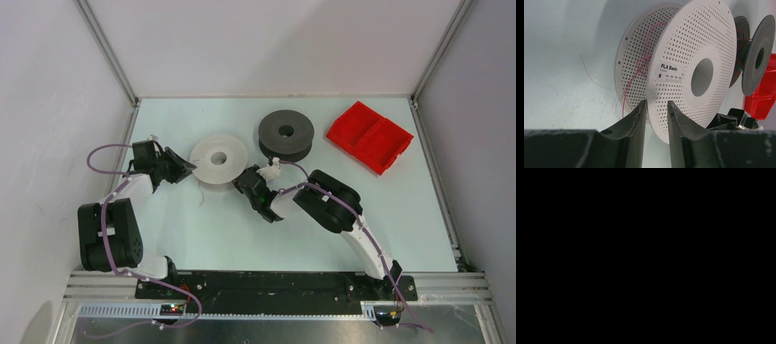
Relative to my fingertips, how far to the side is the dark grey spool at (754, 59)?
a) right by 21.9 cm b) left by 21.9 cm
a
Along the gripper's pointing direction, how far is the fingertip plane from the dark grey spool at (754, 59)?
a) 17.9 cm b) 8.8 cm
a
